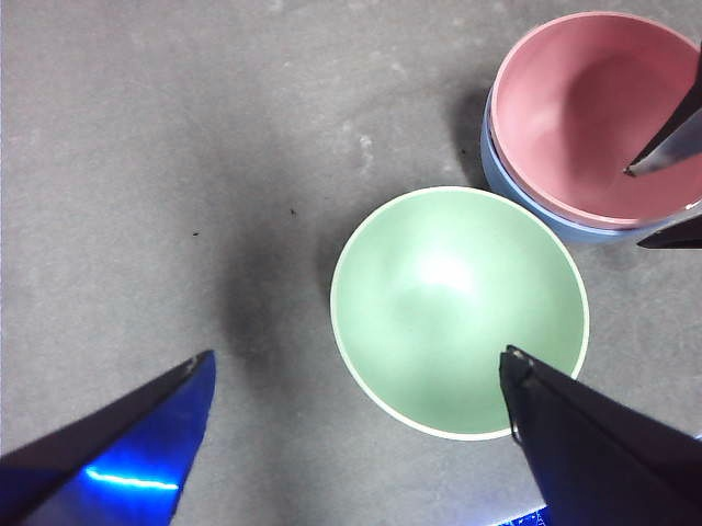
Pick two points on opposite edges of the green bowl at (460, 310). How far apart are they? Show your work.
True size ≈ 15.0 cm
Opposite edges: (363, 389), (549, 230)
Size in pixels = √((549 − 363)² + (389 − 230)²) = 245 px
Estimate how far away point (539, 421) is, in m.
0.11
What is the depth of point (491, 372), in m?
0.33
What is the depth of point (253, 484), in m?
0.33
